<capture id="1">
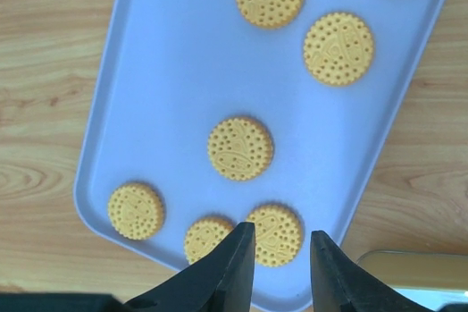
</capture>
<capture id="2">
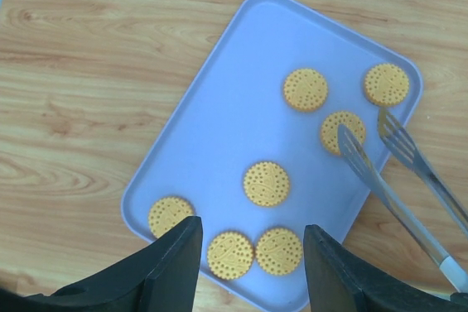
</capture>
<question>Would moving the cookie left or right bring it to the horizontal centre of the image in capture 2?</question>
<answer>Left.</answer>
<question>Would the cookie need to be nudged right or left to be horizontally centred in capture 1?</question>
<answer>Left.</answer>
